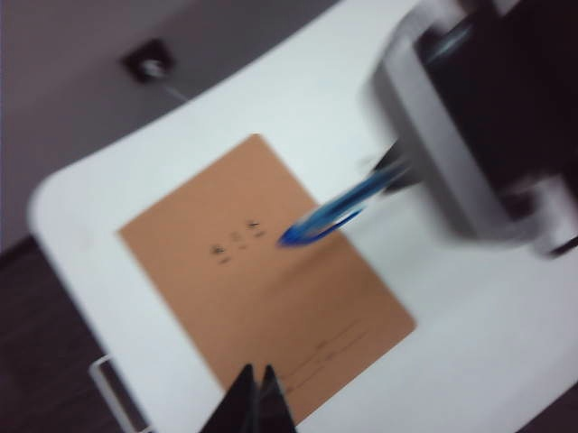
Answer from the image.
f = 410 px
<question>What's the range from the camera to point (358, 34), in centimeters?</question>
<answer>~46.1 cm</answer>
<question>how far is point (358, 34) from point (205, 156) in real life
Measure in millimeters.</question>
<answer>~219 mm</answer>
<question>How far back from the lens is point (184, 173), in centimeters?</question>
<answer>~43.5 cm</answer>
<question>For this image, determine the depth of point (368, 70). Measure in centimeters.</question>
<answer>~45.0 cm</answer>
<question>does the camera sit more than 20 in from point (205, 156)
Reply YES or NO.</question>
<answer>NO</answer>
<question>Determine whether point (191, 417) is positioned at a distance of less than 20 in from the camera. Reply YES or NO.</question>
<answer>YES</answer>
